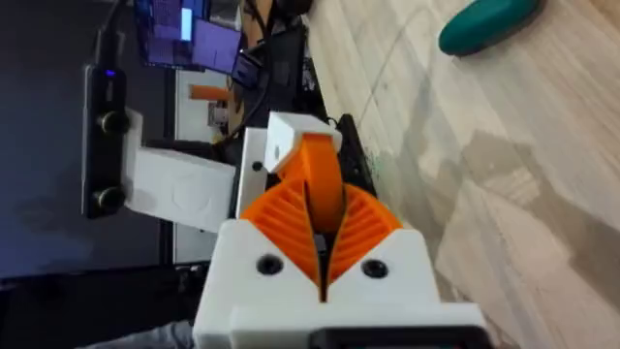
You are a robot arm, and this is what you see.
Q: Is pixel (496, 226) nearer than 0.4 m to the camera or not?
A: yes
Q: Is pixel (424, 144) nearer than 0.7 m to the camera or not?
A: yes
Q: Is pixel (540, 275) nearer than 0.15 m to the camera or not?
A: no
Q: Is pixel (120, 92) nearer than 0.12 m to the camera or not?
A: no
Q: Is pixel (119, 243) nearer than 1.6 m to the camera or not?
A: no
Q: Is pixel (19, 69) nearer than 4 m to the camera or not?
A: yes
